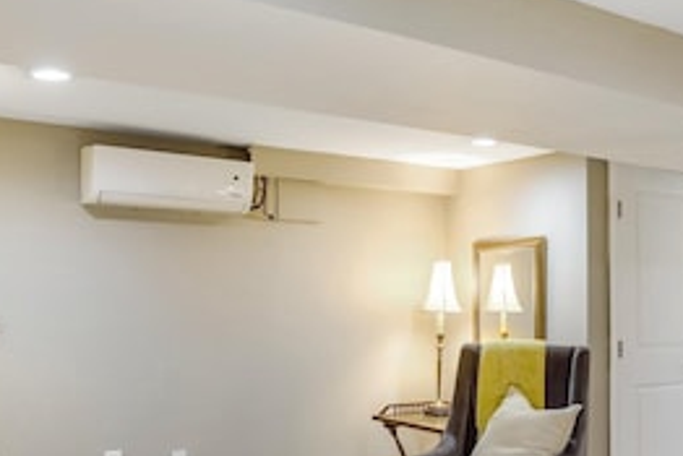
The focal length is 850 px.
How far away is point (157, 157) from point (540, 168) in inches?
78.8

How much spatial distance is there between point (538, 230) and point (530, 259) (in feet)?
0.54

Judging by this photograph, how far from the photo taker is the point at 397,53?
2.25 m

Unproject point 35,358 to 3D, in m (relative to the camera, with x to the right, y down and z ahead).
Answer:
(-1.44, 0.65, 4.38)

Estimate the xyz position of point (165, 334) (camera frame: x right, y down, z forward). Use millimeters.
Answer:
(-899, 577, 4672)

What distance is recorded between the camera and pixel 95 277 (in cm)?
455

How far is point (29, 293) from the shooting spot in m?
4.41

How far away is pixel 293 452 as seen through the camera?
4901 millimetres

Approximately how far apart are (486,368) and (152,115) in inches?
77.3

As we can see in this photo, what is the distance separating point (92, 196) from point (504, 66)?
2668mm

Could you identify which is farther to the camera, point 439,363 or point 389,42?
point 439,363

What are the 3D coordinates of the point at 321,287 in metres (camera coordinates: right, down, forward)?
(-0.10, 0.36, 5.11)

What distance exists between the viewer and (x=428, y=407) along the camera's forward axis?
4.95 metres

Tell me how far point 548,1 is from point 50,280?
2997 mm

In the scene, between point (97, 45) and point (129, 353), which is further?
point (129, 353)

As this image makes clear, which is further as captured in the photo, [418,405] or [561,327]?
[418,405]

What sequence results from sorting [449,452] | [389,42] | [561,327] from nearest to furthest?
1. [389,42]
2. [449,452]
3. [561,327]

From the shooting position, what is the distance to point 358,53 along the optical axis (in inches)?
88.8

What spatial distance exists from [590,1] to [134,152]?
104 inches

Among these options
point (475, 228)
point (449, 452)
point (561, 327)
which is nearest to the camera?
point (449, 452)

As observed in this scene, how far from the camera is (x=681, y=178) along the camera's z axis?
15.0 ft

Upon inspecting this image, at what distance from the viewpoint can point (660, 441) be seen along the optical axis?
4.33 m

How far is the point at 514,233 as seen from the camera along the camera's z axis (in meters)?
4.83
